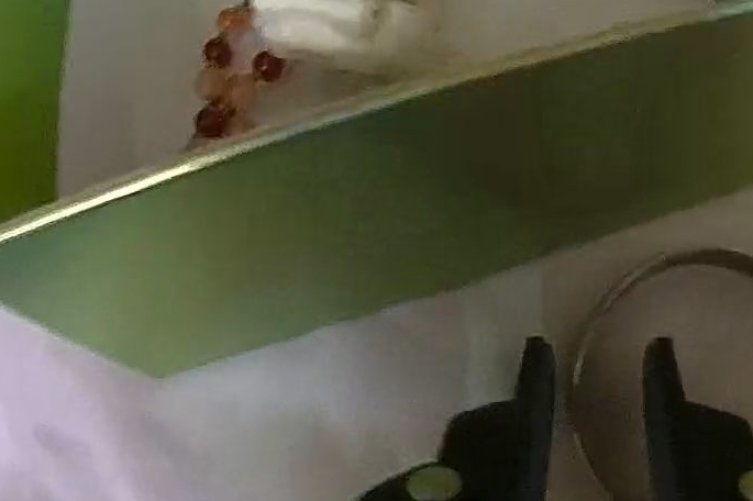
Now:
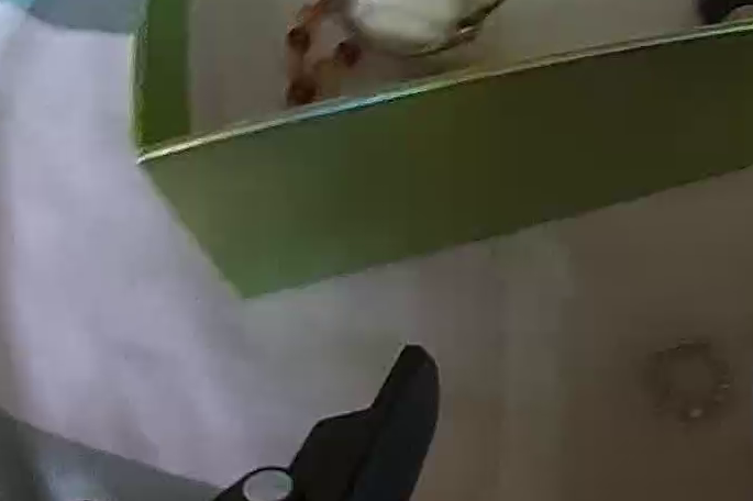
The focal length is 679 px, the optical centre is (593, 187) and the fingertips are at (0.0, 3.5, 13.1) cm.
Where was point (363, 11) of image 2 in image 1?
[260, 18]
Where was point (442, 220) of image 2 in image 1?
[384, 273]
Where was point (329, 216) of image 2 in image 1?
[238, 282]
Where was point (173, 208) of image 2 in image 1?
[12, 307]
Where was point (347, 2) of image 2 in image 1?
[252, 7]
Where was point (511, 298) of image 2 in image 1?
[469, 370]
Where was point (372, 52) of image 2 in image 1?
[291, 63]
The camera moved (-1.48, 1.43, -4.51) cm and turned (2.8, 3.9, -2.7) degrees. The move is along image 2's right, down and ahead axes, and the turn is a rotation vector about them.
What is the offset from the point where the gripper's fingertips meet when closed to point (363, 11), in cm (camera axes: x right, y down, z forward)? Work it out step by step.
Same point in image 1: (260, 18)
Lens distortion: too large to triangulate
Depth by eye ≈ 16.6 cm
Right of the camera ≈ -6.0 cm
Down from the camera ≈ -4.6 cm
From the fingertips = (right, down, depth) - fingertips = (-6.0, -4.6, 16.6) - (0.0, 3.5, 13.1) = (-6.0, -8.1, 3.5) cm
Between the fingers? no
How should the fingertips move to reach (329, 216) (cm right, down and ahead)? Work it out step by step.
Same point in image 1: (238, 282)
Lens distortion: too large to triangulate
Depth by eye ≈ 13.9 cm
Right of the camera ≈ -5.7 cm
Down from the camera ≈ 0.6 cm
From the fingertips = (right, down, depth) - fingertips = (-5.7, 0.6, 13.9) - (0.0, 3.5, 13.1) = (-5.7, -2.9, 0.8) cm
Between the fingers? no
